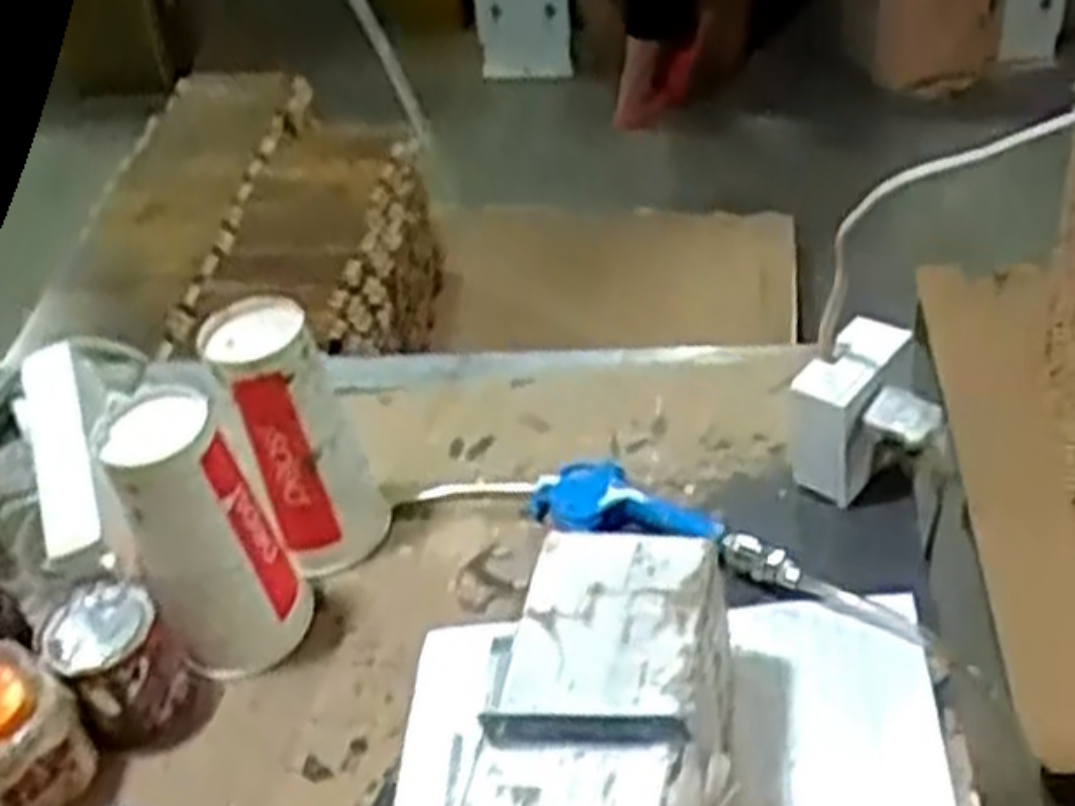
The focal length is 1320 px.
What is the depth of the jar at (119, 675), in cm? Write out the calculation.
Opposite edges: (72, 590), (163, 739)
True span ≈ 10.1 cm
Apparent span = √((163 - 72)² + (739 - 590)²) = 175 px
Distance from the camera = focal length · true span / apparent span = 1320 · 10.1 / 175 = 76.2 cm
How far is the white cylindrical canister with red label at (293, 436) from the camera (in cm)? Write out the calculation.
Opposite edges: (236, 302), (358, 564)
True span ≈ 18.5 cm
Apparent span = √((358 - 236)² + (564 - 302)²) = 289 px
Distance from the camera = focal length · true span / apparent span = 1320 · 18.5 / 289 = 84.5 cm
